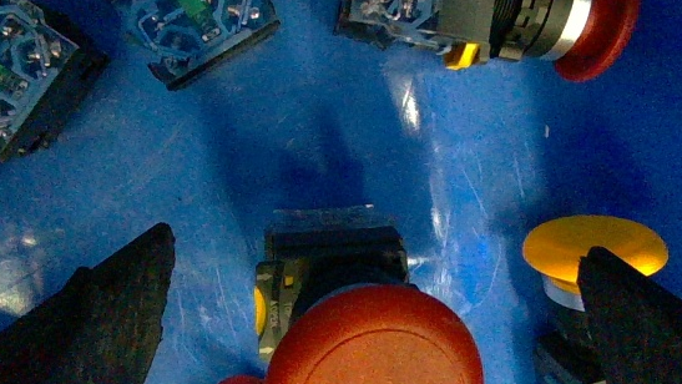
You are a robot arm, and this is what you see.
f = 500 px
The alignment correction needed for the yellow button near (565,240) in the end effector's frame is 0.060 meters right and 0.030 meters down.
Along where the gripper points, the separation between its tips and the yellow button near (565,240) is 0.035 meters.
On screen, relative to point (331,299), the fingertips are higher.
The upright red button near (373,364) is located 0.027 meters from the end effector's fingertips.
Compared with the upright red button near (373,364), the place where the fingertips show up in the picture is higher.
